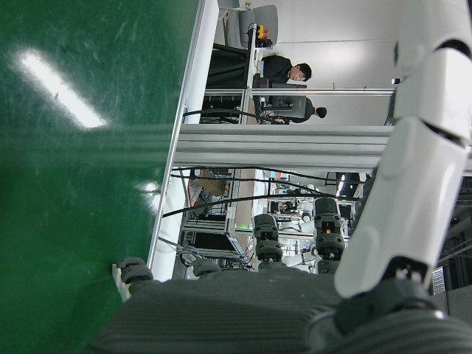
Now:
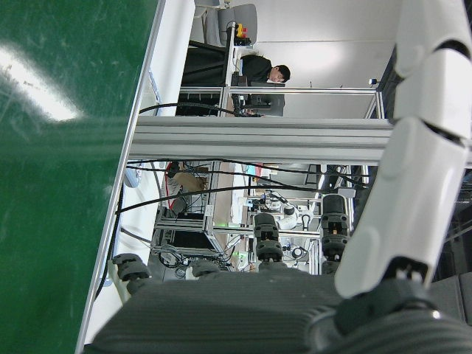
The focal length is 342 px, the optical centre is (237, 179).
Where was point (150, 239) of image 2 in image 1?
[175, 241]
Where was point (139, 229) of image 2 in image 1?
[166, 232]
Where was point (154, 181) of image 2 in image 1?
[181, 186]
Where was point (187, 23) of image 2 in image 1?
[211, 29]
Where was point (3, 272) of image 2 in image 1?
[70, 286]
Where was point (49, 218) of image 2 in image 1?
[107, 231]
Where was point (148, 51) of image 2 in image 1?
[189, 61]
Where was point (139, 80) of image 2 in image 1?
[181, 94]
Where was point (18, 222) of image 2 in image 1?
[83, 236]
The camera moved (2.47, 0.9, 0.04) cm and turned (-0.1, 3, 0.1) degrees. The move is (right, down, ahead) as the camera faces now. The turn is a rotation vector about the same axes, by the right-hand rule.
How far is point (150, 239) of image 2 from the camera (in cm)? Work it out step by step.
Match in image 1: (175, 241)
Lens distortion: small
Without the rotation = (175, 241) rotated by (0.1, -3, -0.1) degrees = (156, 241)
Disparity in x = 156 - 150 = 6 px, too small to triangulate
Estimated depth ~ 114.1 cm
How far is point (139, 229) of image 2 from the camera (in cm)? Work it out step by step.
Match in image 1: (166, 232)
Lens distortion: small
Without the rotation = (166, 232) rotated by (0.1, -3, -0.1) degrees = (147, 232)
Disparity in x = 147 - 139 = 8 px, too small to triangulate
Estimated depth ~ 105.5 cm
